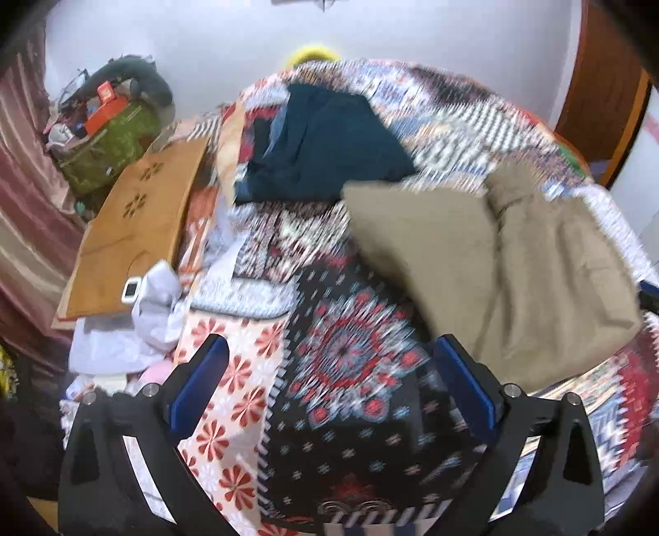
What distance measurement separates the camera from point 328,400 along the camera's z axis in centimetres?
14.5

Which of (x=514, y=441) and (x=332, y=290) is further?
(x=332, y=290)

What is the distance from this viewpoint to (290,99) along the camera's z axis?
42.1 cm

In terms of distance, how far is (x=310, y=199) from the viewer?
1.125 feet

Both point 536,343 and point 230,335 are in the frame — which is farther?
point 230,335

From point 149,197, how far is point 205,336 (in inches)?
16.45

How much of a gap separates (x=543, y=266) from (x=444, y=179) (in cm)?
17.4

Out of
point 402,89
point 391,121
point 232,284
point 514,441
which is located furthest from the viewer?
point 402,89

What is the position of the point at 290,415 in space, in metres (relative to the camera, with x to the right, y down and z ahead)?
(-0.027, 0.102, 0.149)

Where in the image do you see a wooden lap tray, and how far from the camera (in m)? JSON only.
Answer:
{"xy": [132, 227], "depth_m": 0.407}

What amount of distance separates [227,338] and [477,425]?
24.5 centimetres

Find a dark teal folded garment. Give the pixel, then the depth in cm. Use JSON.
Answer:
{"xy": [325, 144], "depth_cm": 37.6}

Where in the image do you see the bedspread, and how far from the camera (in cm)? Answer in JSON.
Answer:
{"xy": [341, 363], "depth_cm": 16.1}

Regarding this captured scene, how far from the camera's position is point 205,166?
0.56 m

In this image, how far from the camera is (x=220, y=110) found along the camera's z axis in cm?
72.1

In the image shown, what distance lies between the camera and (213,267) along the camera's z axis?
294mm

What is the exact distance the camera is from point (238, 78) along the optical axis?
1.08 metres

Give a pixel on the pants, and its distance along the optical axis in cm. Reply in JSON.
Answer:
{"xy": [494, 264], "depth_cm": 14.4}

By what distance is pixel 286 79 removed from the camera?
1.788ft

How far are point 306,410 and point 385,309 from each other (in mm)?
89

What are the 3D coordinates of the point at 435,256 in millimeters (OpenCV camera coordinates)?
(67, -6, 151)
